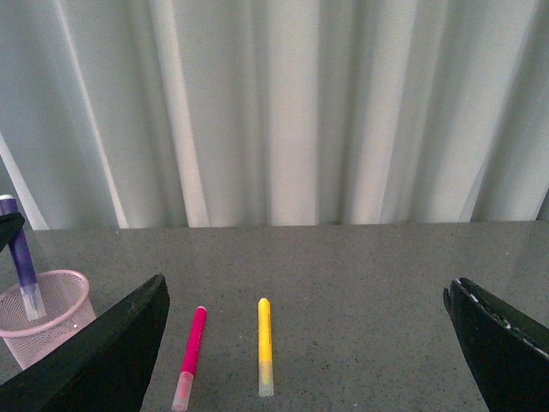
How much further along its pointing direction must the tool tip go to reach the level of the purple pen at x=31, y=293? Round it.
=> Around 18 centimetres forward.
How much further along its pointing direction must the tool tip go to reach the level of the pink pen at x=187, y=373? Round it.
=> Around 15 centimetres forward.
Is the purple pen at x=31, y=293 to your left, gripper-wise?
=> yes
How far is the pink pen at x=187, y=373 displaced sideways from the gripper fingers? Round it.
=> Just about 10 centimetres left.
